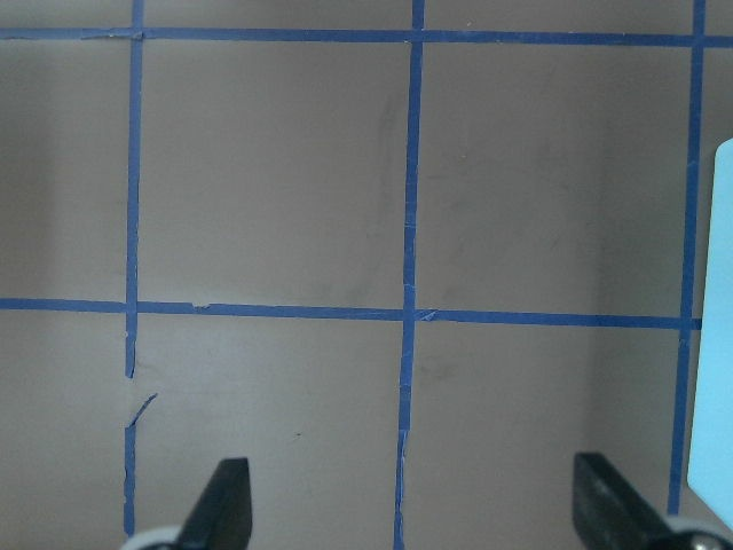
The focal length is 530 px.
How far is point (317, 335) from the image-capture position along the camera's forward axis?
0.467 metres

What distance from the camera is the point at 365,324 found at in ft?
1.527

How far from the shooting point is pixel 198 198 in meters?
0.464

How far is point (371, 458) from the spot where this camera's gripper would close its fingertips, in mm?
329

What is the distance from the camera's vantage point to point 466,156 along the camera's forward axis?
17.95 inches

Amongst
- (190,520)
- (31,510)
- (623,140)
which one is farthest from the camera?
(31,510)

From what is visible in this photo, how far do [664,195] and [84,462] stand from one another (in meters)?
0.565

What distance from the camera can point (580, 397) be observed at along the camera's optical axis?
1.519 feet

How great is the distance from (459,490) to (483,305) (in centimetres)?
16.7

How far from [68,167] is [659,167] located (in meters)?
0.514

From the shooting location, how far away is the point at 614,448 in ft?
1.523

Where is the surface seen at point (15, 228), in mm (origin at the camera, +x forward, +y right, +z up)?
(470, -319, 38)

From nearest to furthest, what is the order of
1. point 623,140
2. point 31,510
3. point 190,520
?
point 190,520
point 623,140
point 31,510

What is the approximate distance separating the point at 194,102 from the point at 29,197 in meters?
0.170

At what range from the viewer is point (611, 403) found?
1.518 ft

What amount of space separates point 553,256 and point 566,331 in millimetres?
67

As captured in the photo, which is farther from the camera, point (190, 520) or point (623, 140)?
point (623, 140)

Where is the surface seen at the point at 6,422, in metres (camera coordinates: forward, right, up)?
(0.478, -0.334, -0.137)

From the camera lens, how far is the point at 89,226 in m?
0.468

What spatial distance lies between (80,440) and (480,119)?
456 mm

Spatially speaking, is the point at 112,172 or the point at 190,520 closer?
the point at 190,520

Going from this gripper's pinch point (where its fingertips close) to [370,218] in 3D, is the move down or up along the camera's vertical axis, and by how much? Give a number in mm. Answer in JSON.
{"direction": "up", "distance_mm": 106}

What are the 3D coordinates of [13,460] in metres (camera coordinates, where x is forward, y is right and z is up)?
(0.480, -0.329, -0.172)

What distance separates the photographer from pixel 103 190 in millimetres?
466

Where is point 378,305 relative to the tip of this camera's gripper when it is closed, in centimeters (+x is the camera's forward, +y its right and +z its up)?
(30.5, -0.6, 3.0)

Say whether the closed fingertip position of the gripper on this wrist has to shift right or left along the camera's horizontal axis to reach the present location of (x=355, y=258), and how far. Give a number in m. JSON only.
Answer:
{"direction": "left", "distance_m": 0.026}

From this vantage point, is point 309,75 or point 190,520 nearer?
point 190,520
